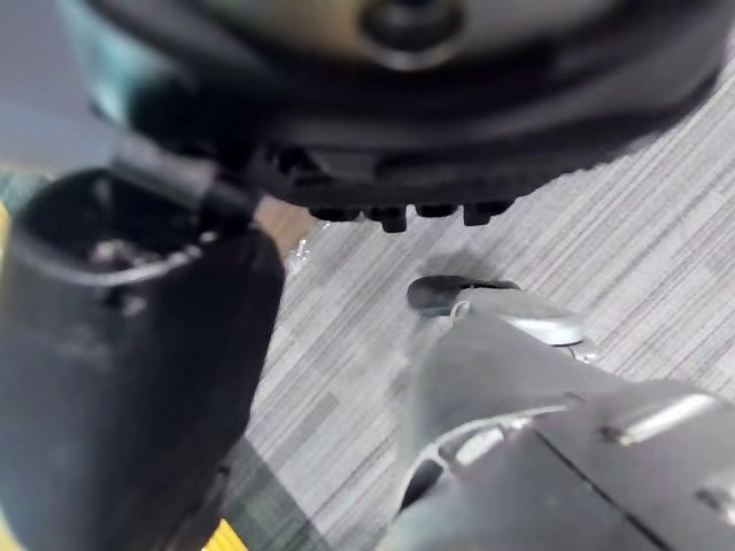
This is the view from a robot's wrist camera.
(1) Pick the farther one: point (394, 361) or point (47, 503).
Solution: Point (394, 361).
(2) What's the depth to point (14, 41), in millimetres?
Solution: It's about 84 millimeters away.
(3) Between point (598, 467) and point (424, 250), which is further from where the shot was taken?
Solution: My answer is point (424, 250).
(4) depth of point (72, 372)
(in millimetres)
Solution: Roughly 38 millimeters from the viewpoint.
